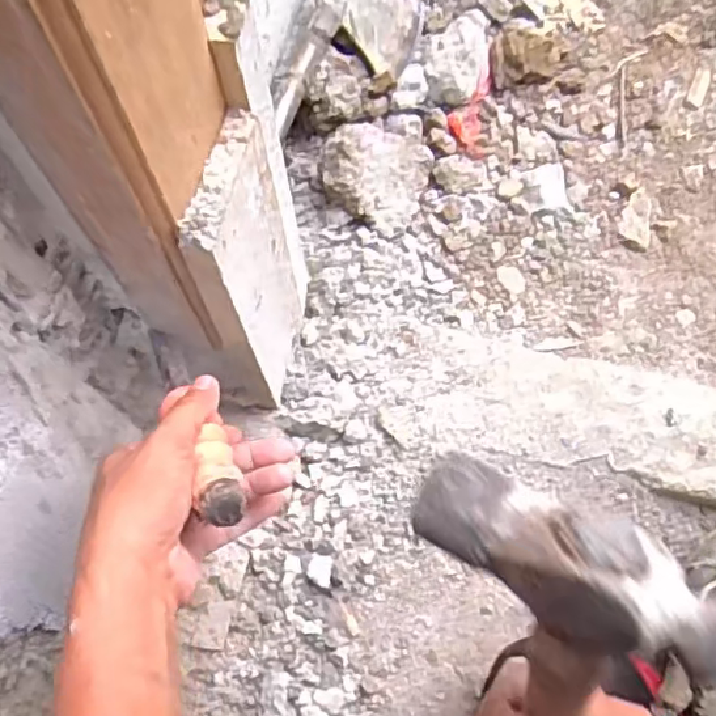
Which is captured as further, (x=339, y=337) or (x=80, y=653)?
(x=339, y=337)

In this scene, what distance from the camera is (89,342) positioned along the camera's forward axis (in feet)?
1.732

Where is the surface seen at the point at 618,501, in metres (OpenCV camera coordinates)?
(0.231, 0.127, 0.678)

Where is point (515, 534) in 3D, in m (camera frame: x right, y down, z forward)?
(0.046, 0.052, 0.224)

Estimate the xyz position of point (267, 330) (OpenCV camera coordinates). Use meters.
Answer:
(-0.069, -0.021, 0.594)

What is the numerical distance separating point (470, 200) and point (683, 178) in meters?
0.228

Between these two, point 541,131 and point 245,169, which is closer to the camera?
point 245,169

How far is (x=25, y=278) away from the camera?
437mm

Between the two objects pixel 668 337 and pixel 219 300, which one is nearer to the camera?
pixel 219 300

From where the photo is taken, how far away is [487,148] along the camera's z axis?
2.582 feet

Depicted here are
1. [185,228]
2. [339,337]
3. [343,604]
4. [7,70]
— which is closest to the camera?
[7,70]

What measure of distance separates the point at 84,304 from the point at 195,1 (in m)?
0.208

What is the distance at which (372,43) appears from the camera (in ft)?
2.558

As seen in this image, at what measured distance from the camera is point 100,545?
0.374 metres

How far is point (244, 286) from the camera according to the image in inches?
19.96

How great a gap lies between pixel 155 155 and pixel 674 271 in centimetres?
57.0

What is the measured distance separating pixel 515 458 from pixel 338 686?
0.245 m

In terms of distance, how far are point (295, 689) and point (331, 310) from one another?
33.3 centimetres

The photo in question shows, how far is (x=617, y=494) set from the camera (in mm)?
679

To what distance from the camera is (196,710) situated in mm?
633

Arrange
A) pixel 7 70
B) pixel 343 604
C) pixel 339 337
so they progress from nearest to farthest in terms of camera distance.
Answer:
1. pixel 7 70
2. pixel 343 604
3. pixel 339 337

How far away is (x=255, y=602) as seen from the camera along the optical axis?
0.652m

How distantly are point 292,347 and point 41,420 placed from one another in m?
0.266
